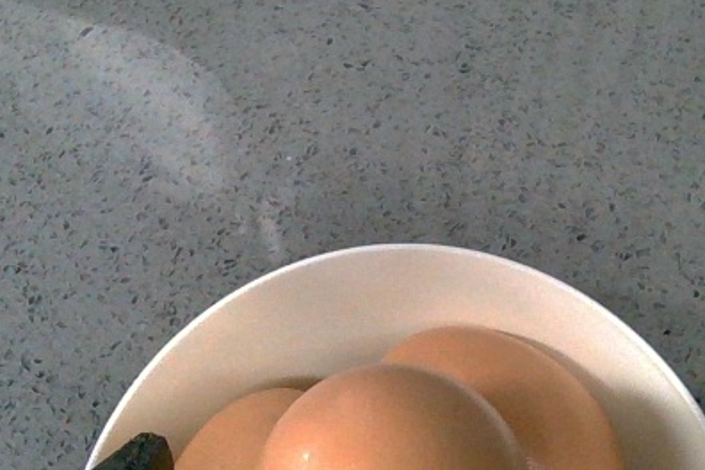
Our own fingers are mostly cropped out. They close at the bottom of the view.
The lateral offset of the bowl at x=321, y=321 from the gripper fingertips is 0.023 metres left.
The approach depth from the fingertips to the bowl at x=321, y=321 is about 0.053 metres.
